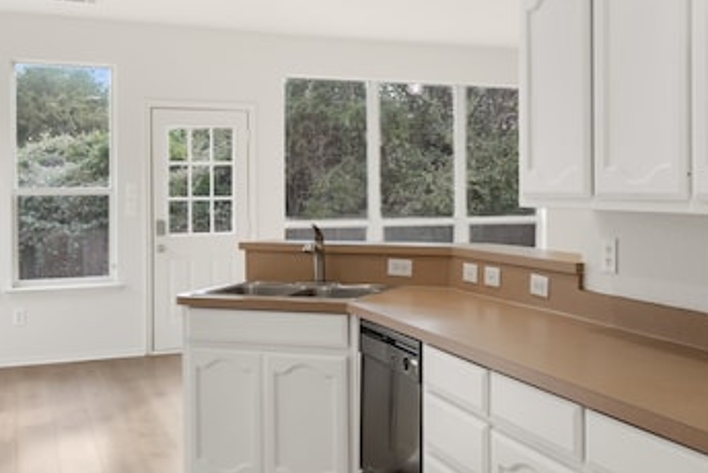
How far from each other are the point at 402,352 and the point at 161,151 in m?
4.35

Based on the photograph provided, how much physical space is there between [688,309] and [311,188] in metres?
5.26

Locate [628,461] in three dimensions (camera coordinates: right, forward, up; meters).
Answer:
(0.57, 1.81, -0.47)

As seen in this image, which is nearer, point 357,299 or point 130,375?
point 357,299

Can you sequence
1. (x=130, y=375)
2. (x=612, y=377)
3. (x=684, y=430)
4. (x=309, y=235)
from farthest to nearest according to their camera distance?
(x=309, y=235)
(x=130, y=375)
(x=612, y=377)
(x=684, y=430)

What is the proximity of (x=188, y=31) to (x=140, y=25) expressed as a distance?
36 cm

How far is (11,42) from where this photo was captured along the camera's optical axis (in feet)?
21.2

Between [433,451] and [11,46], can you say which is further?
[11,46]

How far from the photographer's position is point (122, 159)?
6.80 m

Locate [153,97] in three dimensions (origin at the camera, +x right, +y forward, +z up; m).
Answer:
(-1.54, 6.85, 1.07)

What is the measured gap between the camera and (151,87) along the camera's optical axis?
22.5ft

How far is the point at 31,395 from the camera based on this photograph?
5.68 meters

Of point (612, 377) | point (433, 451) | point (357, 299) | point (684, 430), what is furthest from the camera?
point (357, 299)

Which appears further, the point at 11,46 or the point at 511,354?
the point at 11,46

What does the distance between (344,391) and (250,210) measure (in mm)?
3916

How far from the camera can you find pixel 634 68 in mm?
2244

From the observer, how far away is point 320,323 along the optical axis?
345 centimetres

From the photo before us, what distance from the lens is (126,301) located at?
270 inches

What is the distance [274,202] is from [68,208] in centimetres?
157

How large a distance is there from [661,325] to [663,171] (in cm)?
61

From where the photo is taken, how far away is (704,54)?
1.99 meters

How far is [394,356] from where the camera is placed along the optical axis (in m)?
3.07

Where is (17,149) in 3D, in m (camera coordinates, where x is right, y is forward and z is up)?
(-2.45, 6.58, 0.64)
